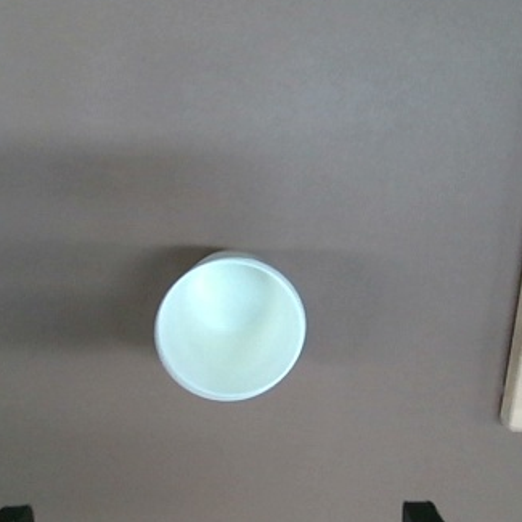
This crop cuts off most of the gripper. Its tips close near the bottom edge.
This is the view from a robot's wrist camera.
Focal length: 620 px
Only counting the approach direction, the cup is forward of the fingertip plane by 23.9 cm.
